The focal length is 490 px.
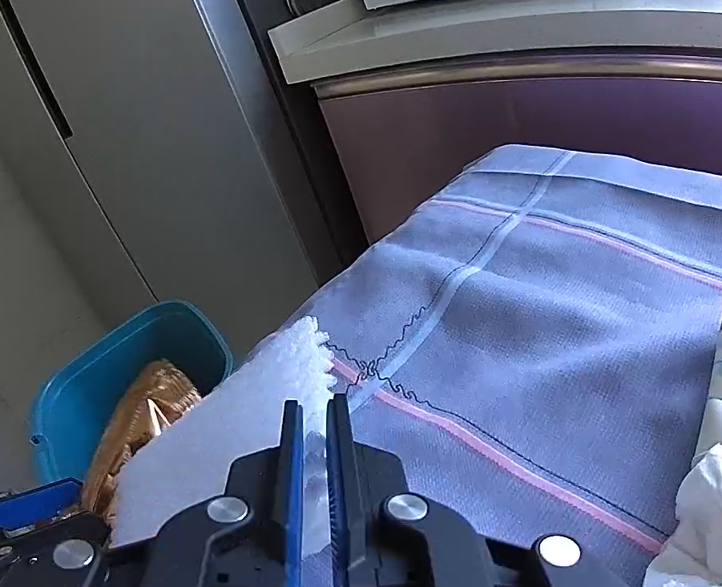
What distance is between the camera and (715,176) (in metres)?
0.270

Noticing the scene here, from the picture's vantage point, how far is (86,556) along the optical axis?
0.192 feet

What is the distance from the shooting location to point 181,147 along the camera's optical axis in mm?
718

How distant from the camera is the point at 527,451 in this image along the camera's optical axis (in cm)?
18.5

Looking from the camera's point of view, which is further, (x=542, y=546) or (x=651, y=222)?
(x=651, y=222)

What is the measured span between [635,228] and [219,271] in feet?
2.524

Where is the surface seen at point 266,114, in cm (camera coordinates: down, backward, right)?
(-25.3, -65.2, -12.9)

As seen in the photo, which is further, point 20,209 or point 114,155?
point 20,209

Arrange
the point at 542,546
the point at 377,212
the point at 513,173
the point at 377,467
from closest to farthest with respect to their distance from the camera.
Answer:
the point at 542,546
the point at 377,467
the point at 513,173
the point at 377,212

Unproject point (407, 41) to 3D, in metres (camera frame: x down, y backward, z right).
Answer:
(-0.307, -0.546, 0.063)

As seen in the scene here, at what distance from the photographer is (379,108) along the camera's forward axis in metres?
0.632

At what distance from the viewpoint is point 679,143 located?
0.461 m

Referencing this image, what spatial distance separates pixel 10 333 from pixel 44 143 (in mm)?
614

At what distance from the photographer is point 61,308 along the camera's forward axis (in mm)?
1301

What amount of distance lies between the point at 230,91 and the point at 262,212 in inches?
7.85

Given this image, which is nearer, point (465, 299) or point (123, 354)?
point (465, 299)

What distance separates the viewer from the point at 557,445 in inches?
7.19

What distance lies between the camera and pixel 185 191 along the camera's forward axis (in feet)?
2.577

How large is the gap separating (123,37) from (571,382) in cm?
73.4

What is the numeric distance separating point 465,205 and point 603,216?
97mm

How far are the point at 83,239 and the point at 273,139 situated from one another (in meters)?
0.739

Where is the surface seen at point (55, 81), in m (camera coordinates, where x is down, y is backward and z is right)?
(-0.411, -0.745, -0.572)

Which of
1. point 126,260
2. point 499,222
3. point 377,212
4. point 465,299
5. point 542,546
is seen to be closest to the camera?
point 542,546
